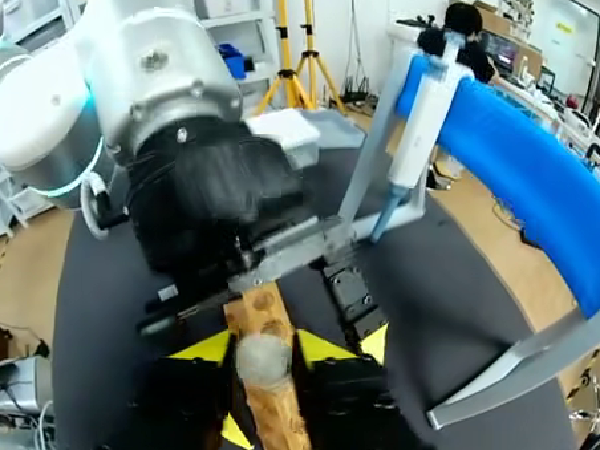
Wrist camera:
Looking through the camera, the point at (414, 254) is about 391 millimetres away.
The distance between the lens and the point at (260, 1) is 1545 millimetres.
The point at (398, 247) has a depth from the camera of 399 millimetres.
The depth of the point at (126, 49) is 119 millimetres.
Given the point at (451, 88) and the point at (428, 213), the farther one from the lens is the point at (428, 213).
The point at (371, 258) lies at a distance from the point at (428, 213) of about 145 millimetres.
